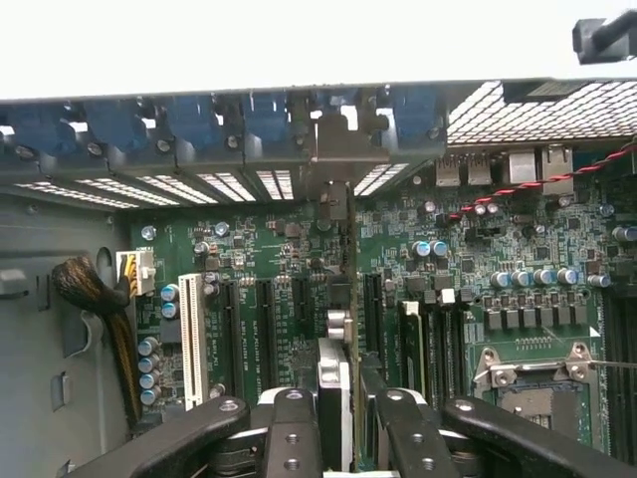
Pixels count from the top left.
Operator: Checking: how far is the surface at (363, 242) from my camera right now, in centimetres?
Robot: About 23.0 centimetres.
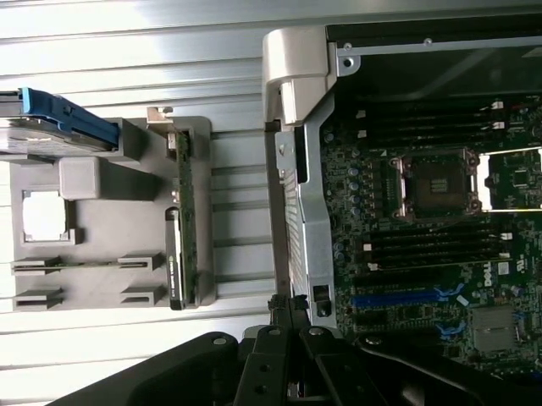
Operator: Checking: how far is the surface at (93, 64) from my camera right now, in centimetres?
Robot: About 36.7 centimetres.
